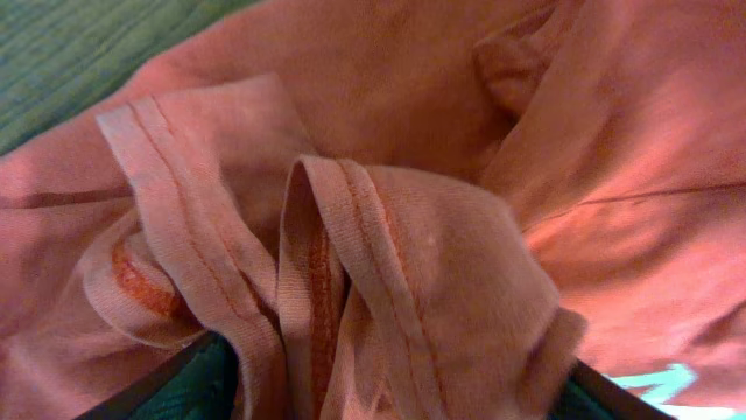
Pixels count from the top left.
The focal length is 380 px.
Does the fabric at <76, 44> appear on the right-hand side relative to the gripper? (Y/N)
N.

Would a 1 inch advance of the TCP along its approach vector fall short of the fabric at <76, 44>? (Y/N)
Y.

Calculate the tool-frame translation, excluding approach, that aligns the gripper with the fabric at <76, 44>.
Left 0.108 m and up 0.066 m.

